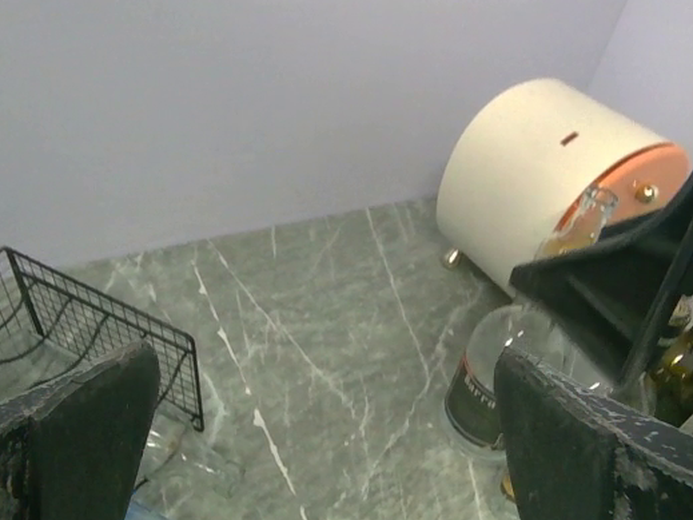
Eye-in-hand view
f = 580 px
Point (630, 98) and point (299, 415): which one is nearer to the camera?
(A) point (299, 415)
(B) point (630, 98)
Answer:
A
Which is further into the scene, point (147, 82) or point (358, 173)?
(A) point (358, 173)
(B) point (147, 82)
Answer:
A
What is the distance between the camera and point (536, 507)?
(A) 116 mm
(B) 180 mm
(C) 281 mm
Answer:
A
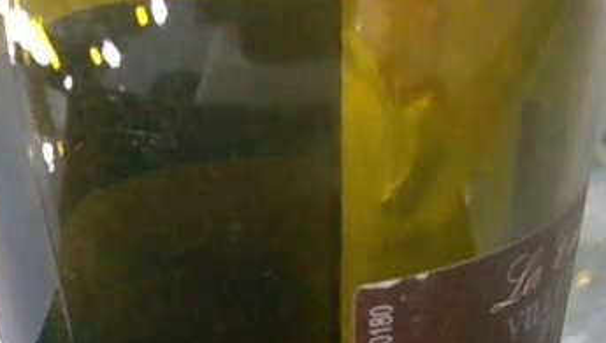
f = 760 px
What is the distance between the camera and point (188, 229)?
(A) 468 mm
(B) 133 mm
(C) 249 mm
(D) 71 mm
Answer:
D
